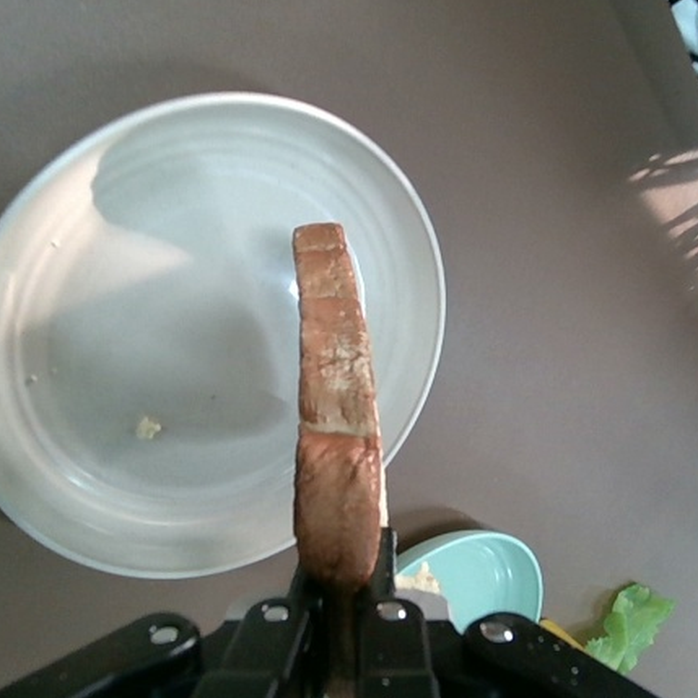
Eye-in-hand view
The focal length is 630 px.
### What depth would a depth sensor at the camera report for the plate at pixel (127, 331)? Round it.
0.24 metres

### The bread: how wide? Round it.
0.02 metres

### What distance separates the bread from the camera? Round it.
0.13 metres

